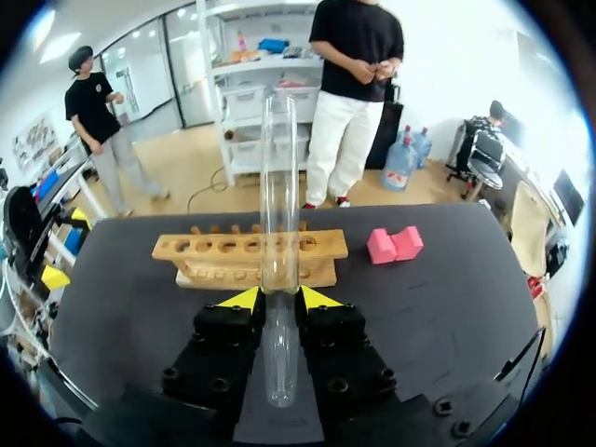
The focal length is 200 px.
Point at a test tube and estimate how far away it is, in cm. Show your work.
Pixel: (280, 209)
Edges: (262, 251), (298, 251)
Size in pixels = 298 − 262 = 36 px
Physical size ≈ 2.0 cm
Distance = focal length × physical size / size in pixels = 200 × 2.0 / 36 = 11.1 cm
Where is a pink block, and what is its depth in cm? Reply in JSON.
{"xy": [382, 249], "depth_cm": 26.4}
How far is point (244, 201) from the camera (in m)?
1.55
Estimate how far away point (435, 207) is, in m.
0.37
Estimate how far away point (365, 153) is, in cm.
111.4
